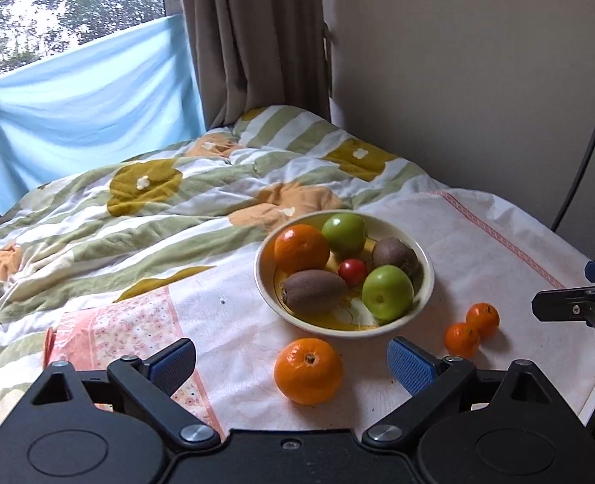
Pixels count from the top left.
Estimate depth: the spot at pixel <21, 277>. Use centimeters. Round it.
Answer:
Close to 64 cm.
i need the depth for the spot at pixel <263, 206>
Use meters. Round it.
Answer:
0.82 m, roughly.
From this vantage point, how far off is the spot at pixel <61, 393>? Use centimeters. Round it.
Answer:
It's roughly 7 cm from the lens.
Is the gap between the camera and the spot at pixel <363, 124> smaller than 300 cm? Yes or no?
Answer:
Yes.
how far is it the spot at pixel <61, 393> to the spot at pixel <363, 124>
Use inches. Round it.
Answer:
58 in or so.
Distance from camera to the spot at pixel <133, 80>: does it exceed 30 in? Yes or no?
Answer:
Yes.
